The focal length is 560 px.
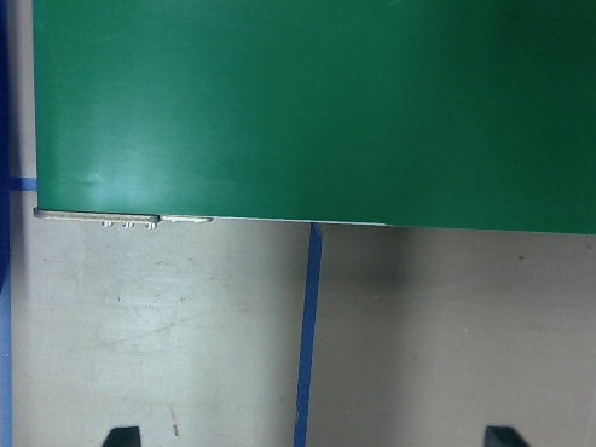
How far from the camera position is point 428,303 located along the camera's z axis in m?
0.447

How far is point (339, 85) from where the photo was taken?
352 millimetres

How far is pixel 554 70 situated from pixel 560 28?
0.083ft

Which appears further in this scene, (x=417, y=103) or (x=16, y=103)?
(x=16, y=103)

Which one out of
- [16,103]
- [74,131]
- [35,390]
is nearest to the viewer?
[74,131]

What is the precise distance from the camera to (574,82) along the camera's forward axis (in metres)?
0.360

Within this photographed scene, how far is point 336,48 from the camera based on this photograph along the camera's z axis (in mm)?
348

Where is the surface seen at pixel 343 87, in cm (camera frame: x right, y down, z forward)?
(2.8, -8.4, 35.2)

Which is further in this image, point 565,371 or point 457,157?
point 565,371

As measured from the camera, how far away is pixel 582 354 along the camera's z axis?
460 mm

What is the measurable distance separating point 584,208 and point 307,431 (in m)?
0.268

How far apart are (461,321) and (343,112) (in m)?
0.203

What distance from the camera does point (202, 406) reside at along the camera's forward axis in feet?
1.477

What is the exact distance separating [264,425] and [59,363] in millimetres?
172

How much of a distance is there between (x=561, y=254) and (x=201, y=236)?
281mm

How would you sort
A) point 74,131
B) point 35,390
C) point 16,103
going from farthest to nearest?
1. point 35,390
2. point 16,103
3. point 74,131

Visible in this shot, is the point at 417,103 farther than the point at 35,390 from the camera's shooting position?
No

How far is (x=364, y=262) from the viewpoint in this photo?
439 millimetres

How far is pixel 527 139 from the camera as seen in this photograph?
14.30 inches

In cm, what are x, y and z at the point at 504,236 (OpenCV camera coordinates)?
(16.0, 1.0, 44.2)

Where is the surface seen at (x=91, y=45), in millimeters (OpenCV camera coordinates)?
(-126, -108, 338)

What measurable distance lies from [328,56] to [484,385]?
292 mm

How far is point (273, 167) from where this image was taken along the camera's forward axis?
0.356 m
